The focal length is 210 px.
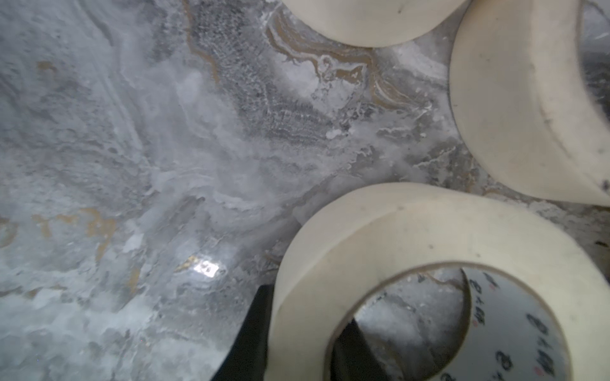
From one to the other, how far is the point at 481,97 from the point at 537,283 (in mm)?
70

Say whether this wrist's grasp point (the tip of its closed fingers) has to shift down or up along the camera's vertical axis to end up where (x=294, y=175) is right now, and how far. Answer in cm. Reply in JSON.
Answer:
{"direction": "up", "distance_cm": 5.2}

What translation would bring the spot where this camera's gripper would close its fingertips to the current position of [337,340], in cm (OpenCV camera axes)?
(1.2, -0.1, -2.6)

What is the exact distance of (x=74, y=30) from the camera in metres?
0.099

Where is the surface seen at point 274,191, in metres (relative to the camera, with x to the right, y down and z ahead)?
(-0.013, 0.006, 0.104)

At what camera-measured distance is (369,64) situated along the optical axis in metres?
0.104

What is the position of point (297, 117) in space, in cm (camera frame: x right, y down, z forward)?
(-0.1, -2.8, 10.3)

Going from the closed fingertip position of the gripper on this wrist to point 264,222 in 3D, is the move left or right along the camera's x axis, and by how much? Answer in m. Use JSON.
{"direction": "left", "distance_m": 0.018}

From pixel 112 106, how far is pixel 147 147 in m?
0.024

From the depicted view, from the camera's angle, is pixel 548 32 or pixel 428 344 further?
pixel 428 344

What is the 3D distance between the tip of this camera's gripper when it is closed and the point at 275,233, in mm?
30

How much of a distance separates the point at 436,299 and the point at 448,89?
0.326 ft

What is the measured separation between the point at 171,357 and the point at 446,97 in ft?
0.593

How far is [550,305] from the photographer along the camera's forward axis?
7.6cm

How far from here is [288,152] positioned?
104 mm

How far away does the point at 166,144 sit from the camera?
0.101 metres

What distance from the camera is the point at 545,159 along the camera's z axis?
0.269 feet

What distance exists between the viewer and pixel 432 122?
0.347 feet

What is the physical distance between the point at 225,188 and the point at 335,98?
67 mm

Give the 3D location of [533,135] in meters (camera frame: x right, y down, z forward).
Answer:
(0.088, -0.015, 0.080)

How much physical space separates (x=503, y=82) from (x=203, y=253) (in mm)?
145

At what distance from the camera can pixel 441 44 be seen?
105mm

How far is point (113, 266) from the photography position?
102mm
